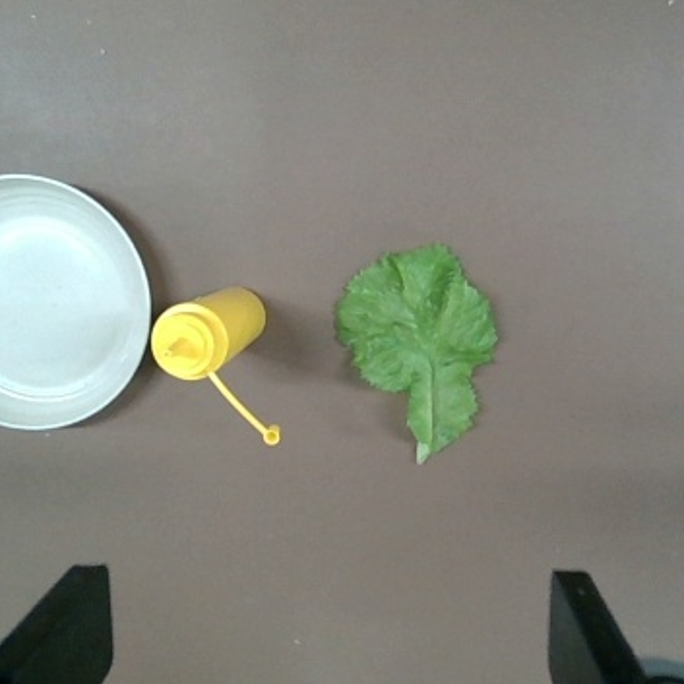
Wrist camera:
Input: A speaker who always confuses left and right asks for 'the right one' of the green lettuce leaf and the yellow squeeze bottle at <202, 332> in this picture. Which do they actually want, the green lettuce leaf or the yellow squeeze bottle at <202, 332>?
Output: The yellow squeeze bottle
Input: Which direction, right or left, would you tug the yellow squeeze bottle at <202, 332> to get it farther from the middle of the image?
Output: Left
